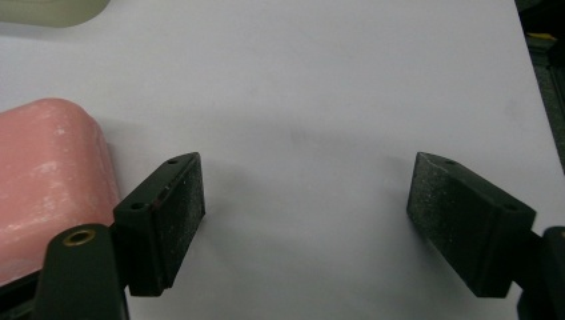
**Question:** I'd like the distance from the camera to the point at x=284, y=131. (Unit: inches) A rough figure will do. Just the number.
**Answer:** 5

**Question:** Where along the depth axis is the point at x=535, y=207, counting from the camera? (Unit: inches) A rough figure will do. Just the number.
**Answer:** 4

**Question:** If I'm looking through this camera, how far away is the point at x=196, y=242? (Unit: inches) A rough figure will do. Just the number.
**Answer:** 4

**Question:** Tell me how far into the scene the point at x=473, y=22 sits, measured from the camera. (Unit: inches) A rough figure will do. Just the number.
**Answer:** 6

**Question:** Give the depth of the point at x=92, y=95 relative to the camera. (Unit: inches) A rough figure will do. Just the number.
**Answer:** 5

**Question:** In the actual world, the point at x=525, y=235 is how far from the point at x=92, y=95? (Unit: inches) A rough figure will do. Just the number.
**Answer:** 6

